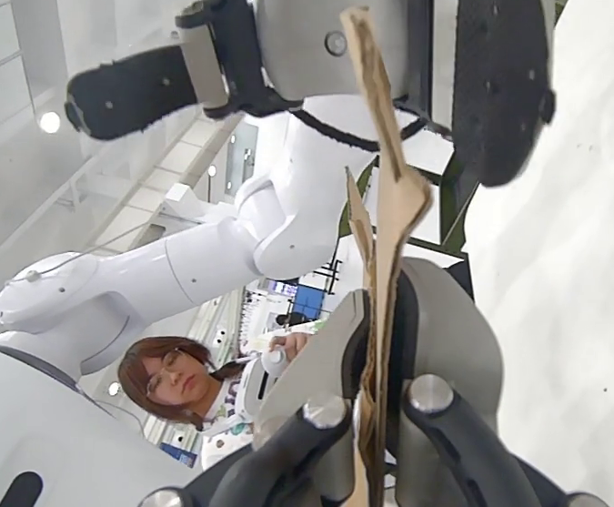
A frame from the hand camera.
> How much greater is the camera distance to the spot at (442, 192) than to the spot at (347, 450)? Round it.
roughly 128 centimeters
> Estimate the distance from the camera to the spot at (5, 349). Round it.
roughly 47 centimeters
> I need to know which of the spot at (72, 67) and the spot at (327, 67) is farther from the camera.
the spot at (72, 67)
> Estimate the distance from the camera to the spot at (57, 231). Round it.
roughly 516 centimeters
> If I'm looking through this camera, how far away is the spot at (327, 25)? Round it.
roughly 16 centimeters
